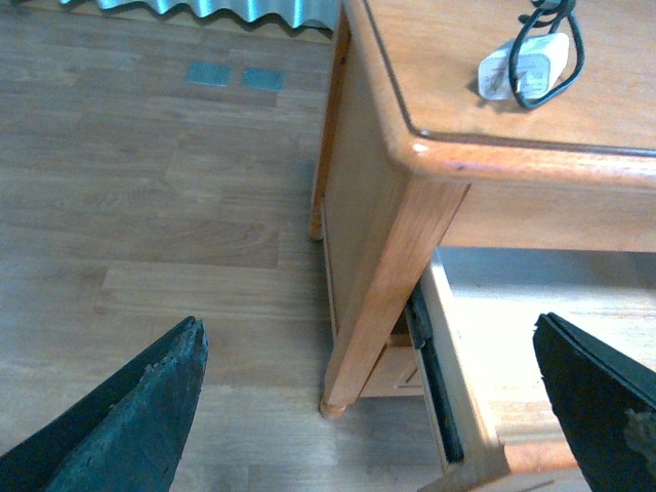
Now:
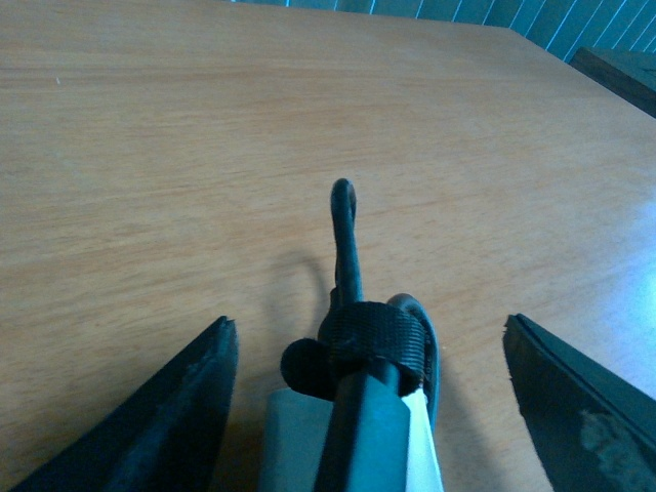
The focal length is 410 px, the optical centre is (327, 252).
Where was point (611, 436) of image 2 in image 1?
on the gripper
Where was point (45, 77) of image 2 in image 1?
out of view
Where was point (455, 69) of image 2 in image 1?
out of view
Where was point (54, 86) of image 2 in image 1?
out of view
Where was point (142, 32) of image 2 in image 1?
out of view
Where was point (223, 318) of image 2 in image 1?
on the gripper
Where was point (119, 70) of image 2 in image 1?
out of view
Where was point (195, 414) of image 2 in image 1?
on the gripper
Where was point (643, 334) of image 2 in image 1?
out of view
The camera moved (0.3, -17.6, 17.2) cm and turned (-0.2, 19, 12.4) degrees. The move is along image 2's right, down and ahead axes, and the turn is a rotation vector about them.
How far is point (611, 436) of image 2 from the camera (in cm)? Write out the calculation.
Same point in image 1: it moves with the camera, so can't triangulate
Depth: about 6.8 cm
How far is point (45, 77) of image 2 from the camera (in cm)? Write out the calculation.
Same point in image 1: out of view, so can't triangulate
Depth: about 20.4 cm
